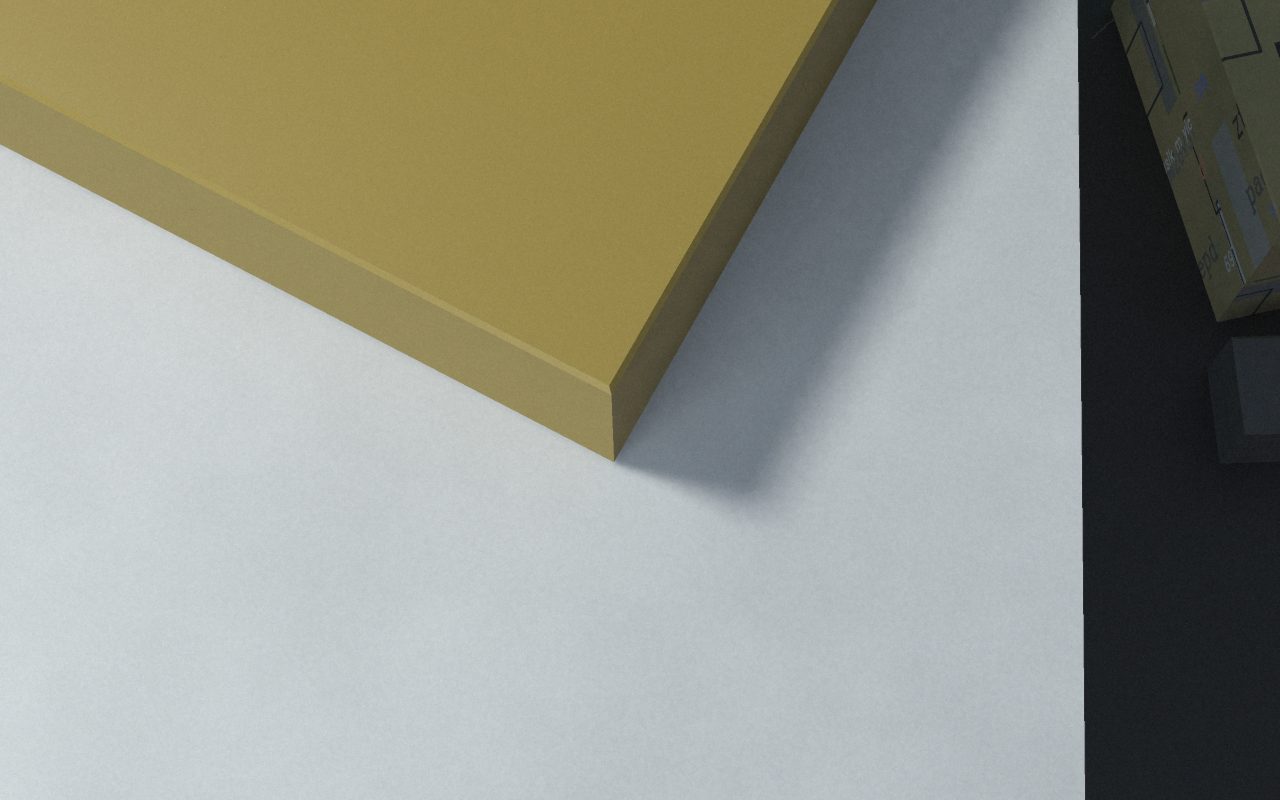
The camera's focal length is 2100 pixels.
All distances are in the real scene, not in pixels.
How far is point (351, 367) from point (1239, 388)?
453mm
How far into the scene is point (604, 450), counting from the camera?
313mm
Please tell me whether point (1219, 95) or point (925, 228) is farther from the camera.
Point (1219, 95)
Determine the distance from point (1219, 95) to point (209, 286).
461mm
